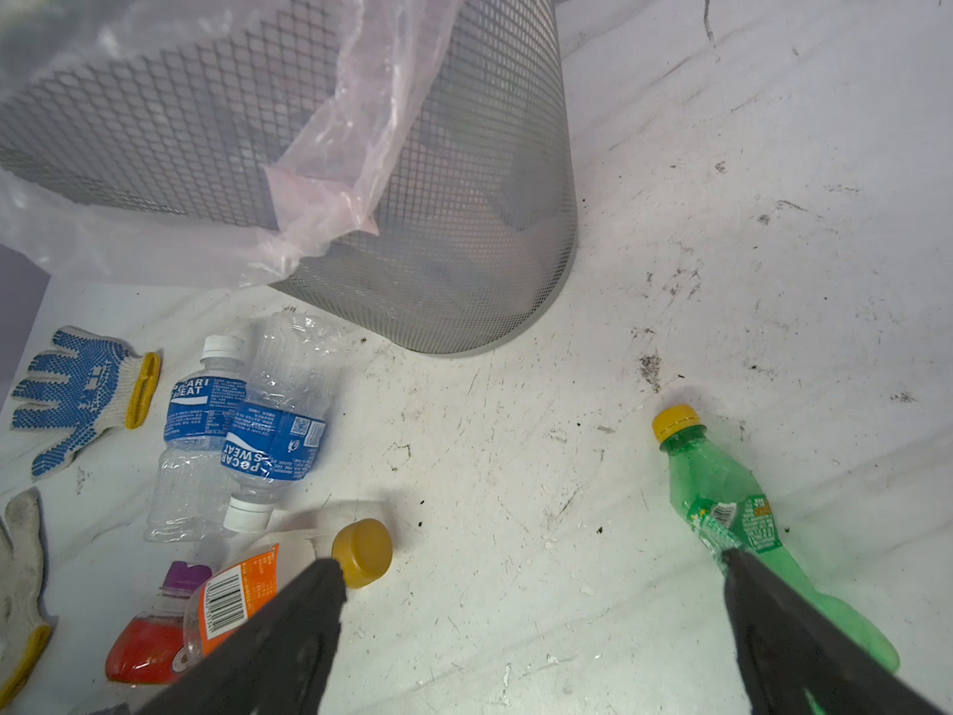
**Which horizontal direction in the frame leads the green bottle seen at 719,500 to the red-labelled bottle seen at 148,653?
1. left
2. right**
1

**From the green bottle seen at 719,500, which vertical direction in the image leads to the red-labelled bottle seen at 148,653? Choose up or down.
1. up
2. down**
2

